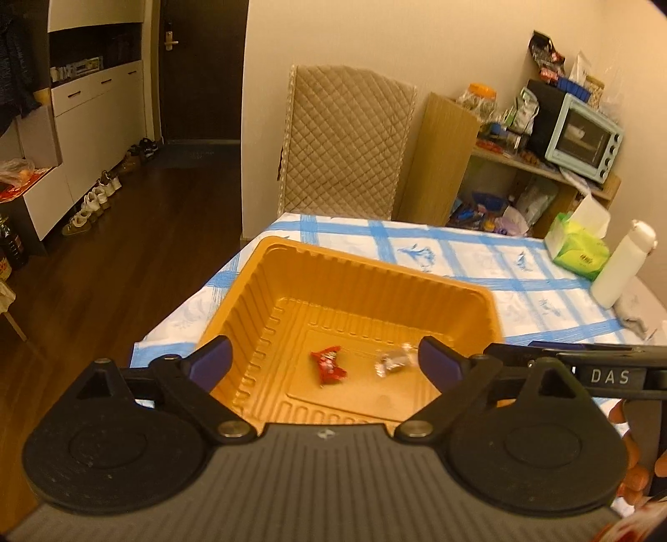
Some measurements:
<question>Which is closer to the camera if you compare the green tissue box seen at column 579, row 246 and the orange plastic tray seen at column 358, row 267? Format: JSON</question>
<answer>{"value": "orange plastic tray"}</answer>
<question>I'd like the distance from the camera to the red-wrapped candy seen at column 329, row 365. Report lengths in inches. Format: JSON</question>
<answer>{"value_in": 11.1}</answer>
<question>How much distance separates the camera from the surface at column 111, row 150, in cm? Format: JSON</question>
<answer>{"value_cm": 186.4}</answer>
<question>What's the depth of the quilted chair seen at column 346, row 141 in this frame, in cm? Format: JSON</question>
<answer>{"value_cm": 100.0}</answer>
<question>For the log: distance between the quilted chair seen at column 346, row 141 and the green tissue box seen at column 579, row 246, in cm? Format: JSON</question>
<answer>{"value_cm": 78.7}</answer>
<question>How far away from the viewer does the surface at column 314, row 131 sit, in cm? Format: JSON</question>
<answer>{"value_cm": 96.4}</answer>
